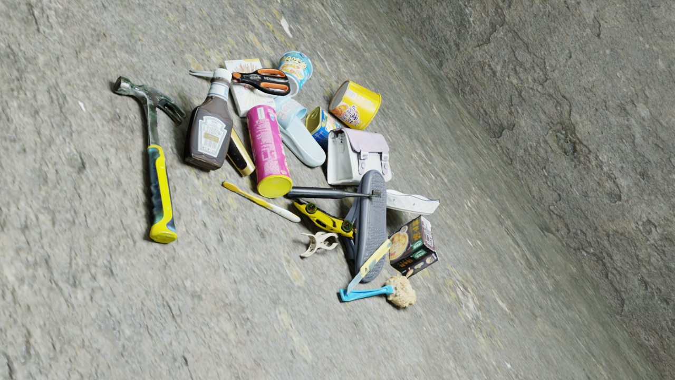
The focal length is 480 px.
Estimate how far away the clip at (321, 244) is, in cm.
100.5
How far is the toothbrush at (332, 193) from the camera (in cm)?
106.9
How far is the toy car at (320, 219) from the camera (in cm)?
104.4
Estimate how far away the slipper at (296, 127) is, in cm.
118.6
